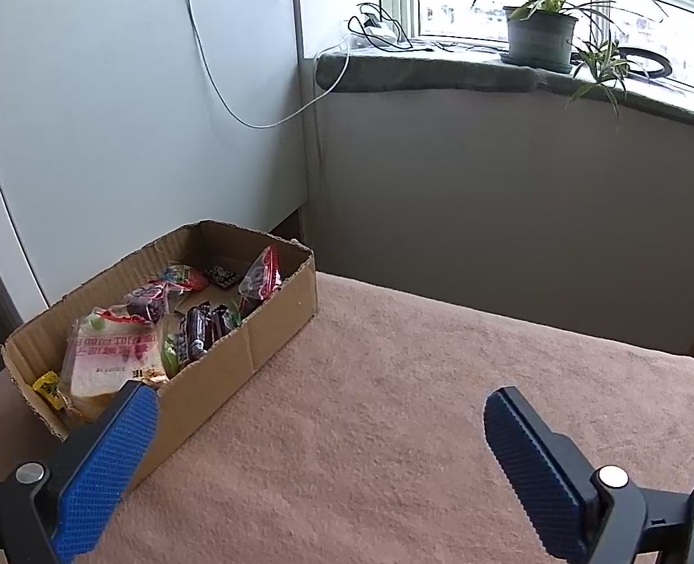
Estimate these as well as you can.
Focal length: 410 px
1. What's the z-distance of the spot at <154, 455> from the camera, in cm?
It's roughly 24.1 centimetres from the lens.
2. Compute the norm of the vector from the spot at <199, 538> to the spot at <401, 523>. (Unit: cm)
It comes to 12.6 centimetres.
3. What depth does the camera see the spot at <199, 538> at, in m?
0.209 metres from the camera.
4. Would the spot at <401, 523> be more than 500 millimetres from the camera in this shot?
nope
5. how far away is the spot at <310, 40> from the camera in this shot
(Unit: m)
I'd estimate 0.747 metres.
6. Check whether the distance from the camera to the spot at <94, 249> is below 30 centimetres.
nope
